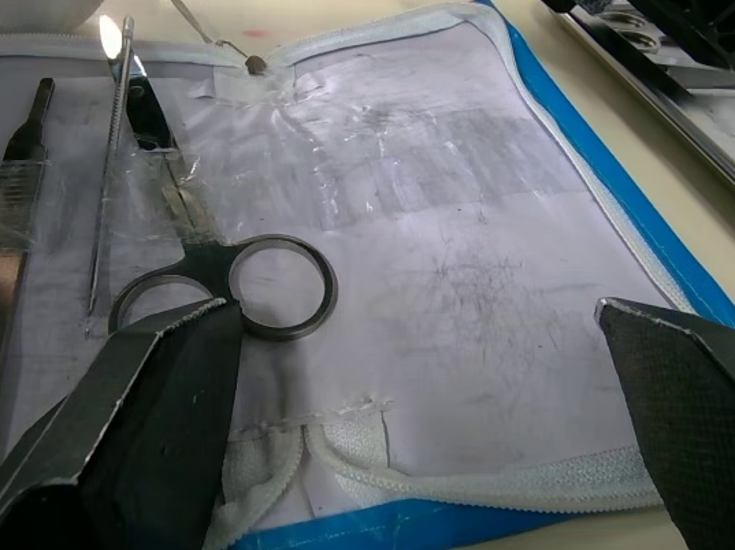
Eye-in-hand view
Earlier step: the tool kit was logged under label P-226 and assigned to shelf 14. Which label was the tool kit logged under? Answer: The tool kit was logged under label P-226.
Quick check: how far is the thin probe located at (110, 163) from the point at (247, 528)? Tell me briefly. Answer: It's about 9.2 cm.
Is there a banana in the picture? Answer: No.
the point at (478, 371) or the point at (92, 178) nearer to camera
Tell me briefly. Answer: Closer: the point at (478, 371)
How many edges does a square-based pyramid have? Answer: Eight edges.
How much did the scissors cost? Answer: The photo can't tell me that.
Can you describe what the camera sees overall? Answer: An open zippered case with a pale lining and blue edging lies on a light-coloured surface. Scissors, a thin metal rod and another slim tool are held on its left side by clear plastic, while the right side is empty and scuffed. Two dark gripper jaws reach in from the bottom corners, and part of a metal tray shows at the top right.
